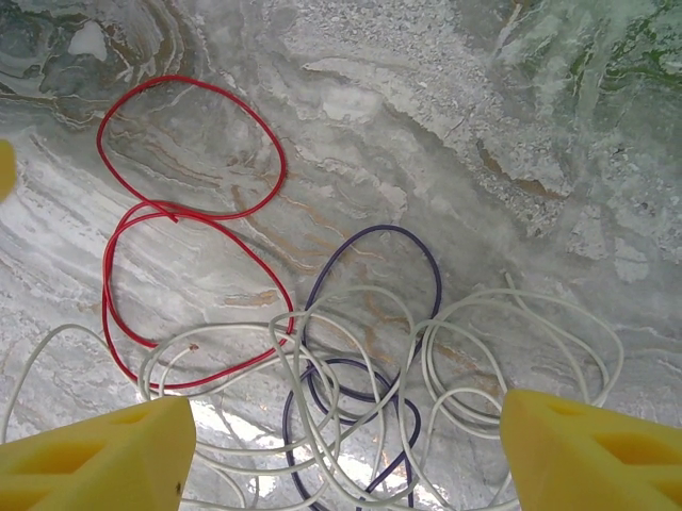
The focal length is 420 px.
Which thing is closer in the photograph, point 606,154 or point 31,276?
point 606,154

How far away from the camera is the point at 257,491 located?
17.4 centimetres

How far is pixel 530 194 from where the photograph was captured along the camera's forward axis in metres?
0.160

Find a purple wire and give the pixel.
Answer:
[383, 227]

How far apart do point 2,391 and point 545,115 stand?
10.71 inches

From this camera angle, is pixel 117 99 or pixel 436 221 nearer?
pixel 436 221

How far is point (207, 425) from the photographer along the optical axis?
179 mm

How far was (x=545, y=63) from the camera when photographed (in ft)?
0.529

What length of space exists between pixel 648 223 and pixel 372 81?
0.119m

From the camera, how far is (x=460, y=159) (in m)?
0.165

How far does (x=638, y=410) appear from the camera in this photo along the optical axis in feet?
0.494

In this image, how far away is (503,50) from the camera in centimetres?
16.4

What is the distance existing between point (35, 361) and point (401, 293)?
17.5 cm

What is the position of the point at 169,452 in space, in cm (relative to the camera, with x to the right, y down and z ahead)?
(-3.5, 4.0, 8.4)

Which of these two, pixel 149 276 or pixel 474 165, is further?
pixel 149 276

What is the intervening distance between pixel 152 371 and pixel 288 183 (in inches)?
4.05

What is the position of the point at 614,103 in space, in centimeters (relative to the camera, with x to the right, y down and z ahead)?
(10.3, -5.8, 15.6)

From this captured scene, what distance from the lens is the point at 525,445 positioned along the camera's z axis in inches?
3.29
